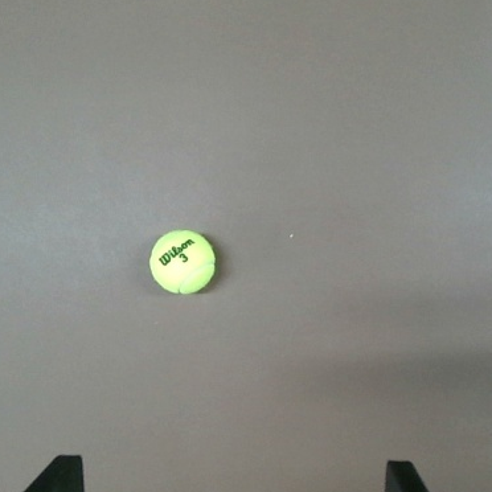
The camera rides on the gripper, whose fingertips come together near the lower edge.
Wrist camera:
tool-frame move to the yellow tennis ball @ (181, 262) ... left 78 millimeters, up 64 millimeters, forward 368 millimeters
